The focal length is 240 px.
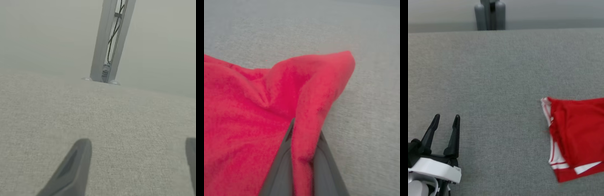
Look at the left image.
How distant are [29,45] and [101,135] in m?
0.424

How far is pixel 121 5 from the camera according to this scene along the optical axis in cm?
58.0

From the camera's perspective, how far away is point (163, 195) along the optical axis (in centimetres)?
18.9

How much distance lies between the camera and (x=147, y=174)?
208 mm

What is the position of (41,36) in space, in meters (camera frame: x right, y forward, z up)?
(-0.130, 0.597, 0.142)

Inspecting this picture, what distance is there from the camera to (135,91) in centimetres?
37.6

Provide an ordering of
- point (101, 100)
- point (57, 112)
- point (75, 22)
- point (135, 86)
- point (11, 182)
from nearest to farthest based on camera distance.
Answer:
1. point (11, 182)
2. point (57, 112)
3. point (101, 100)
4. point (75, 22)
5. point (135, 86)

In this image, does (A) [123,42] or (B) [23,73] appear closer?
(B) [23,73]

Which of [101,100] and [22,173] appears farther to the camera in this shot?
[101,100]

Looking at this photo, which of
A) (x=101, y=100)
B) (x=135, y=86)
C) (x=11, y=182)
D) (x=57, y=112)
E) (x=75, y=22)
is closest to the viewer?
(x=11, y=182)

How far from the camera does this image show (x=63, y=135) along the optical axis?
240 millimetres

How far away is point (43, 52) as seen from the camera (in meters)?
0.617

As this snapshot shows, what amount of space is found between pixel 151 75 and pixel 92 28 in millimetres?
209

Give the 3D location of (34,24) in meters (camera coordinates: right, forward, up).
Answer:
(-0.141, 0.581, 0.166)

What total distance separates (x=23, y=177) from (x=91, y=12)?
1.517 feet

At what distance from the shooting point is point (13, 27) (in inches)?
23.01

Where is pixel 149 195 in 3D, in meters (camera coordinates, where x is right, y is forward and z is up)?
(0.041, 0.189, -0.081)

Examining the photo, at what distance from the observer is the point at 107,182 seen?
195 mm

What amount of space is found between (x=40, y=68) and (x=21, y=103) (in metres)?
0.368

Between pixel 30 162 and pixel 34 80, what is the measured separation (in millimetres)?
162

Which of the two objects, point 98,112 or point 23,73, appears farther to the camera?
point 23,73

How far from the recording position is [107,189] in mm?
188

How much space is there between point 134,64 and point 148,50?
55 mm
